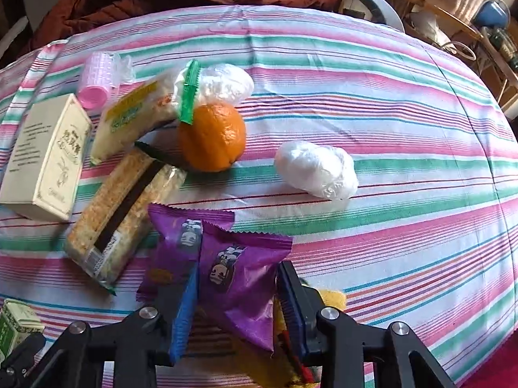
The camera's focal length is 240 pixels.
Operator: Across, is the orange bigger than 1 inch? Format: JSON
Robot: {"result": true}
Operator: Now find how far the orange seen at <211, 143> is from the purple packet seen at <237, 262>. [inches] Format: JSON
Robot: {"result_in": 3.3}
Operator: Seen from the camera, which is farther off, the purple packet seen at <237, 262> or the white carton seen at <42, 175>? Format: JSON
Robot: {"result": "white carton"}
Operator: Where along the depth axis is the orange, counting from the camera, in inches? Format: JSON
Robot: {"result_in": 6.1}
